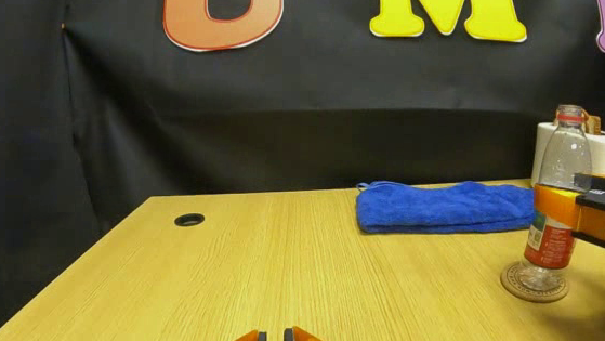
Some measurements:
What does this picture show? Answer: It shows a wooden table with a folded towel and a bottle on a coaster, with parts of robot grippers in view and a dark backdrop behind.
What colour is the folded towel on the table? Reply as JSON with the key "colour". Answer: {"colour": "blue"}
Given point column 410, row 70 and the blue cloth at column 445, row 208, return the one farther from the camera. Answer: Point column 410, row 70
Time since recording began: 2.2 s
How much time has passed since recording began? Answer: 2.2 seconds
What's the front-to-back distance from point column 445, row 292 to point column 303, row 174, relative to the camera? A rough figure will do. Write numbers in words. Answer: Sixteen inches
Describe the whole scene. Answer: A light wooden table stands in front of a black backdrop with large colourful letters on it. A folded towel lies towards the back of the table, and a clear plastic bottle with a red label stands on a round coaster at the right, next to an orange and black gripper. A dark round ring sits near the left edge of the tabletop, and parts of another orange and black gripper show at the bottom.
